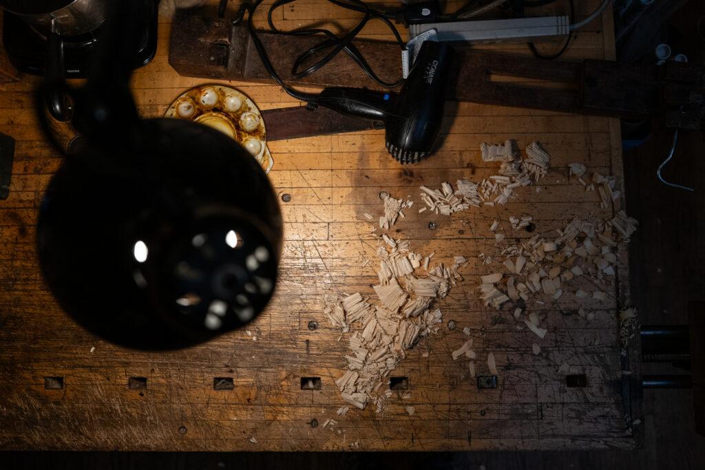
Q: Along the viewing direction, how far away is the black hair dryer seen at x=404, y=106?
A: About 75.0 cm
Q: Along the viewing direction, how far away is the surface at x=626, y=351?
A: About 78.0 cm
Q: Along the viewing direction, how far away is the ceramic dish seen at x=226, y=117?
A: About 82.1 cm
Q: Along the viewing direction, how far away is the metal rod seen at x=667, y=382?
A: About 82.2 cm
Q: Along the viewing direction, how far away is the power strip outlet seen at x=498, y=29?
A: About 79.8 cm
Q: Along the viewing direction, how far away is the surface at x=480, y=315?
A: About 78.8 cm
